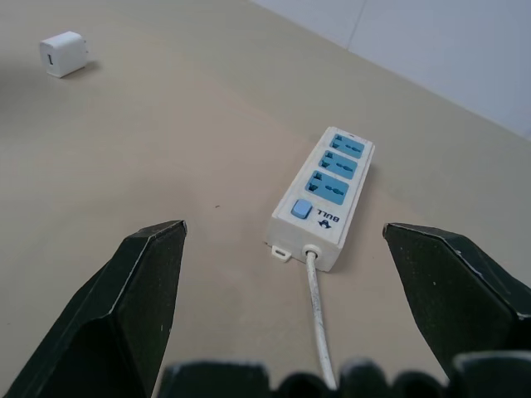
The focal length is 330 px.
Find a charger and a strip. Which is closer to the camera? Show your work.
Charger: pixel (63, 53), depth: about 34.8 cm
Strip: pixel (325, 197), depth: about 26.4 cm
Depths: 26.4 < 34.8
Closer to the camera: strip
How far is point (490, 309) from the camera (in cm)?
6.1
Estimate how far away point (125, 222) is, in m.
0.260
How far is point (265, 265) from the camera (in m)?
0.257
